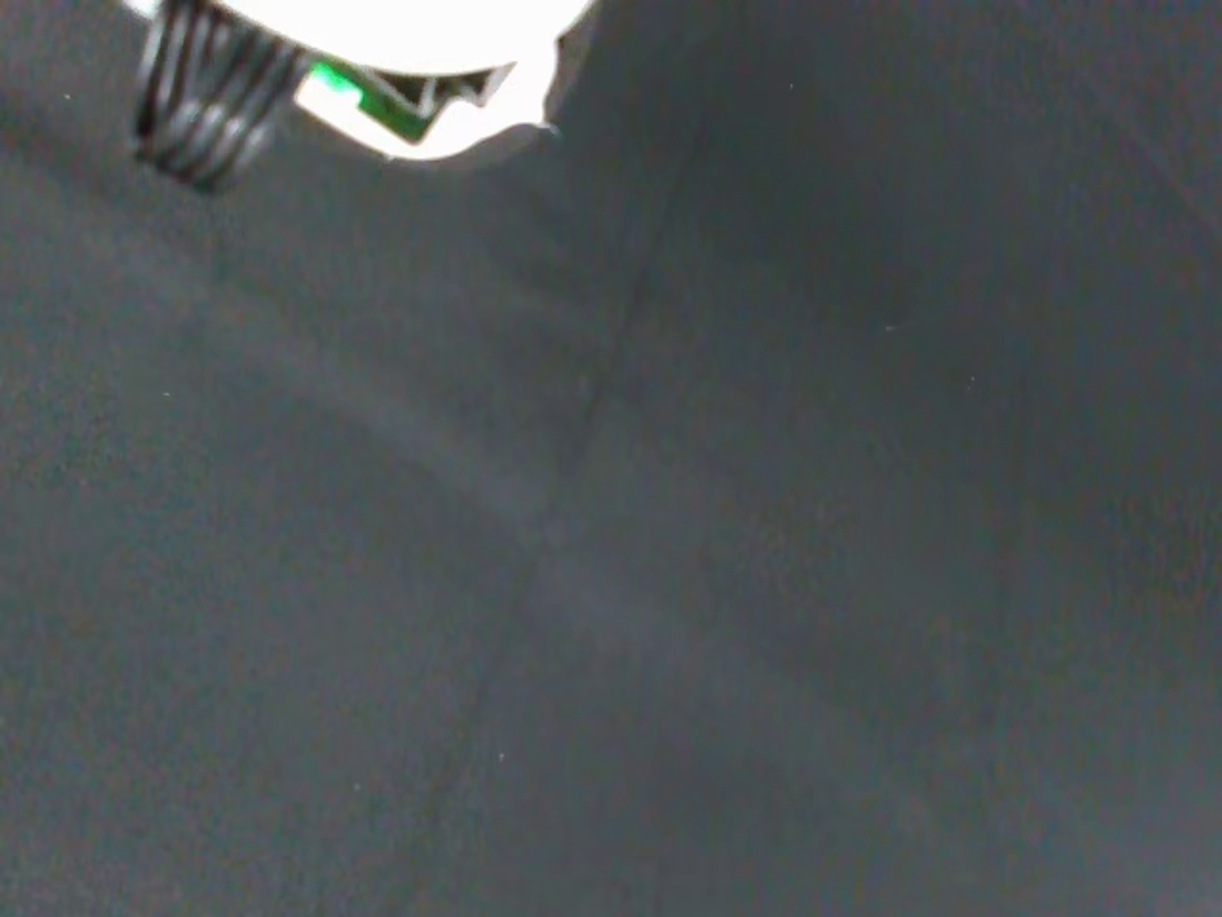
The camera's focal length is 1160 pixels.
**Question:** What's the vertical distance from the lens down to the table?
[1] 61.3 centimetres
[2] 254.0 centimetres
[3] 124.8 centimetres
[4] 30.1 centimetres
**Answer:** 4

